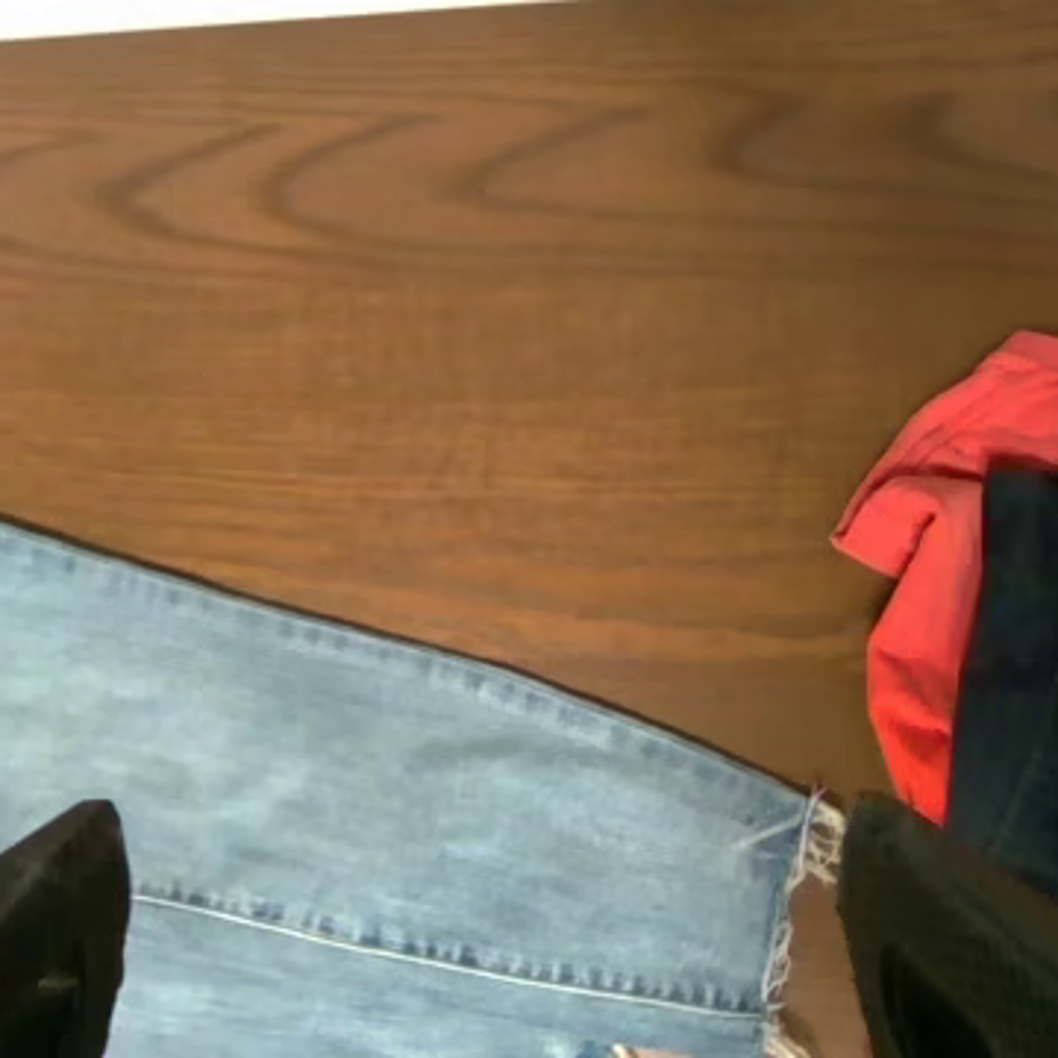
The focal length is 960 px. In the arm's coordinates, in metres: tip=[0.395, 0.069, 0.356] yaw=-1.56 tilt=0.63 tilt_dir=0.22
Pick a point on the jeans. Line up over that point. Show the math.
Jeans: pixel (462, 868)
Going straight down, the gripper lands at: (597, 741)
Error right in the image ≈ -0.064 m
Error up in the image ≈ -0.060 m
Image right, in the arm's axes = (cos(yaw), sin(yaw)) = (cos(-1.56), sin(-1.56)) = (0.011, -1.000)
Image up, in the arm's axes = (-sin(yaw), cos(yaw)) = (1.000, 0.011)
Move = error right × image right + error up × image up = -0.064 × (0.011, -1.000) + (-0.060) × (1.000, 0.011) = (-0.061, 0.063) m
Goal = tip + move = (0.395, 0.069) + (-0.061, 0.063) = (0.334, 0.132) m
Distance to move = √((-0.061)² + 0.063²) = 0.088 m
Lined up before moving (within 0.02 m)? 0.088 ≥ 0.02, so no
